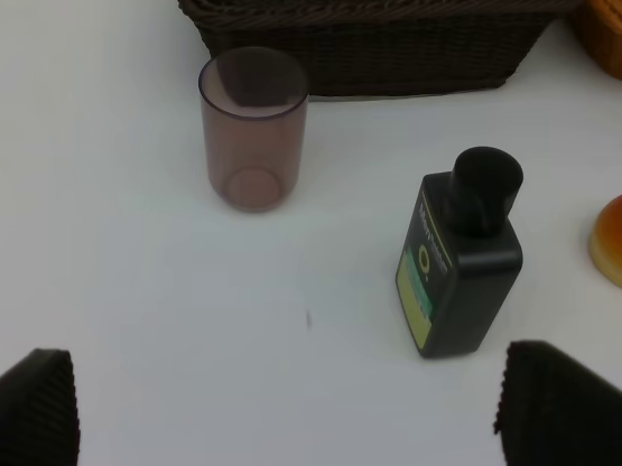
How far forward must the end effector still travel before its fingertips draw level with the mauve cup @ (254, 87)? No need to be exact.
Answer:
33 cm
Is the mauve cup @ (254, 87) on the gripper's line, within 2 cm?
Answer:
no
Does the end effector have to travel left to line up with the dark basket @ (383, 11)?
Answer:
no
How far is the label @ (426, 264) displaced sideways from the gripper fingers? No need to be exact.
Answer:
right 8 cm
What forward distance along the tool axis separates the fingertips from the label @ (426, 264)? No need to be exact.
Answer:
23 cm
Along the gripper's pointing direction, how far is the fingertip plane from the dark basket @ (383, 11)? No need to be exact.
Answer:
37 cm
